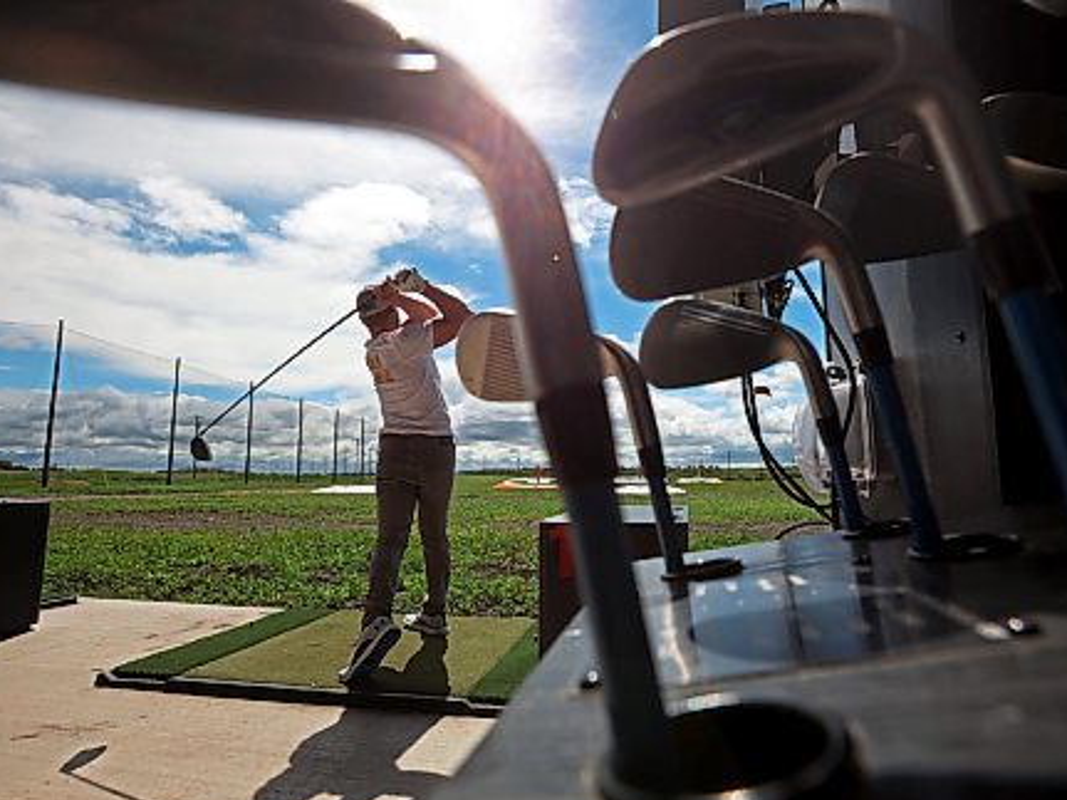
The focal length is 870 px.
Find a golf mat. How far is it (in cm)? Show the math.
Pixel: (325, 650)
Opposite edges: (97, 679), (533, 665)
Apparent span = √((533 - 97)² + (679 - 665)²) = 436 px
Actual span ≈ 201.7 cm
Depth = focal length · actual span / apparent span = 870 · 201.7 / 436 = 402.5 cm
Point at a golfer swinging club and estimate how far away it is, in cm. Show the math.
Pixel: (409, 456)
Opposite edges: (365, 674), (414, 268)
Apparent span = √((414 - 365)² + (674 - 268)²) = 409 px
Actual span ≈ 188.2 cm
Depth = focal length · actual span / apparent span = 870 · 188.2 / 409 = 400.3 cm
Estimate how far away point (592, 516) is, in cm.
93.8
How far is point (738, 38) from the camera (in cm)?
100.0
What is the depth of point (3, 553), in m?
4.67
